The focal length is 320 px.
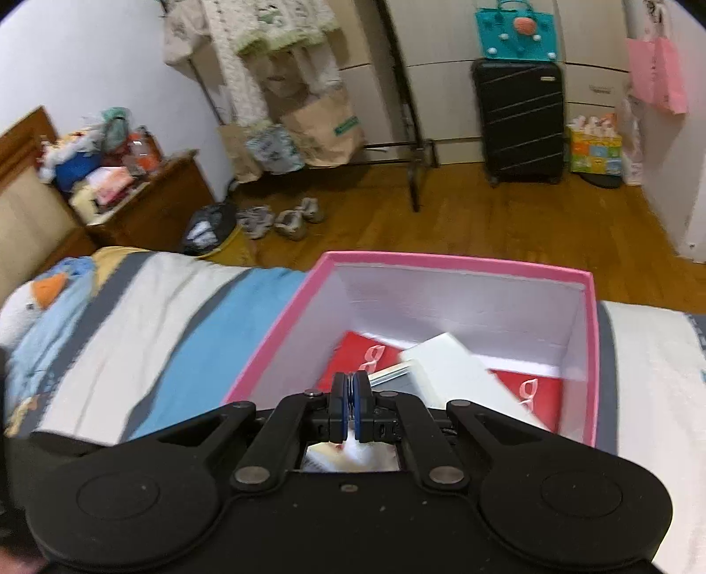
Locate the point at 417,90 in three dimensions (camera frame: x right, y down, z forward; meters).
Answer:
(0.298, -0.941, 1.168)

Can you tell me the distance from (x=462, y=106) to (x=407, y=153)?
0.409 metres

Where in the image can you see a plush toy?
[31, 305]

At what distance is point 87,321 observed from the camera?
575 millimetres

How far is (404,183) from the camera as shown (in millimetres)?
1403

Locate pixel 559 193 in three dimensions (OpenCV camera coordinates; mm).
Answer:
(872, -472, 1086)

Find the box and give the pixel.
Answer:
(459,258)

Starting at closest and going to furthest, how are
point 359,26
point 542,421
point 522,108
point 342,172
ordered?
point 542,421, point 522,108, point 359,26, point 342,172

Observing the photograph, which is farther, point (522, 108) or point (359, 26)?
point (359, 26)

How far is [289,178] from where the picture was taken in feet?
5.783

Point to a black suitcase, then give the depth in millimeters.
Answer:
(521, 119), 967 millimeters

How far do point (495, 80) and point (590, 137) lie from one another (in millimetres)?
527

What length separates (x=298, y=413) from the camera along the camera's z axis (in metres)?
0.086

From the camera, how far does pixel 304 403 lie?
0.093 metres

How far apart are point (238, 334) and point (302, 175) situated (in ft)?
5.085

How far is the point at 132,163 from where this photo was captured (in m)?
0.859

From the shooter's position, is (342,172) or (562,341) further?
(342,172)

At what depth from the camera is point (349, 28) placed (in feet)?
3.523

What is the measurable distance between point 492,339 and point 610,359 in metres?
0.129

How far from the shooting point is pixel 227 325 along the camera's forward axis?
42.5 centimetres

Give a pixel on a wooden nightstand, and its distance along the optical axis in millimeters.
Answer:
[146, 194], 875 millimeters
